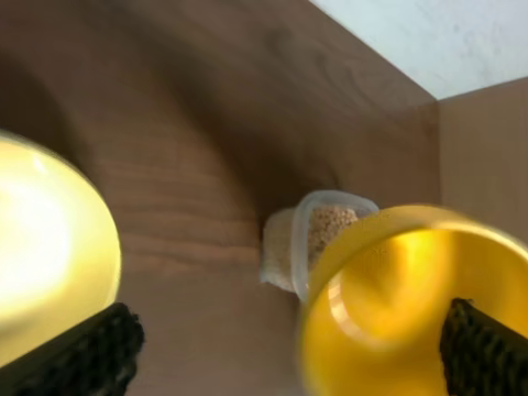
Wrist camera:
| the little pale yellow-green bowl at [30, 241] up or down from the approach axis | down |
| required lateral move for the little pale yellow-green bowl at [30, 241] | left |
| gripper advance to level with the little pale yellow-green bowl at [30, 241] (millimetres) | 92 |
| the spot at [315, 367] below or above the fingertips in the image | below |
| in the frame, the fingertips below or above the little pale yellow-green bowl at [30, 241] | below |
